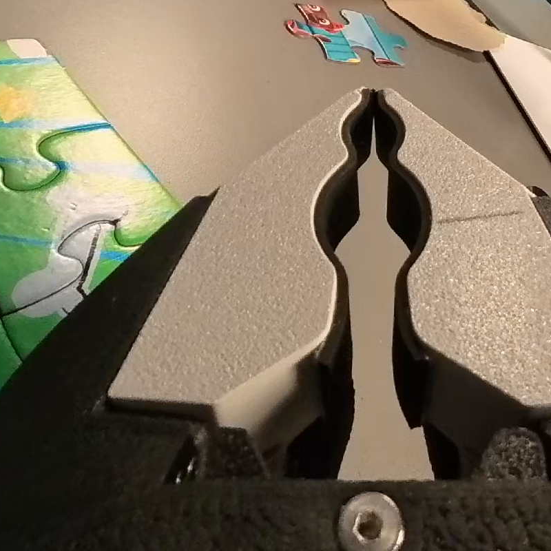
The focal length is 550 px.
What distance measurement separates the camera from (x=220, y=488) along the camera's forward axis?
61mm

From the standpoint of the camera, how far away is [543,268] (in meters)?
0.078

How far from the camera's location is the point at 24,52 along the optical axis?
200mm

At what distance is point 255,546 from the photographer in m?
0.057

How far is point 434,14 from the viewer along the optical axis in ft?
1.143

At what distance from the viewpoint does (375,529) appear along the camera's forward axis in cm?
5.9

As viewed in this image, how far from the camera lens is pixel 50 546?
2.41 inches

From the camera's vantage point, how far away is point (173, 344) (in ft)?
0.259
